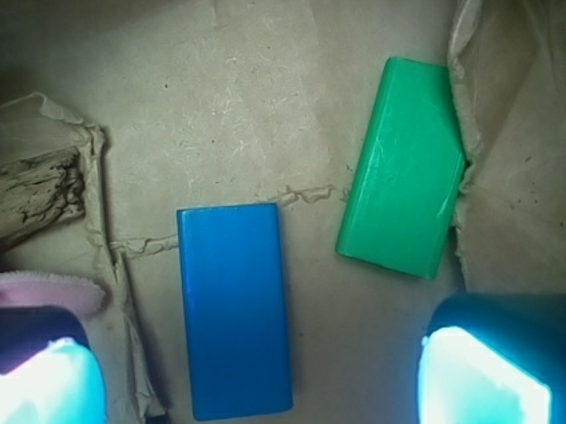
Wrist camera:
Operator: Does this frame include the blue block? Answer yes or no.
Robot: Yes
Operator: Looking at this photo, what's the depth of the green block at (x=403, y=169) in m? Don't guess: give none if it isn't shown.
Robot: 0.129 m
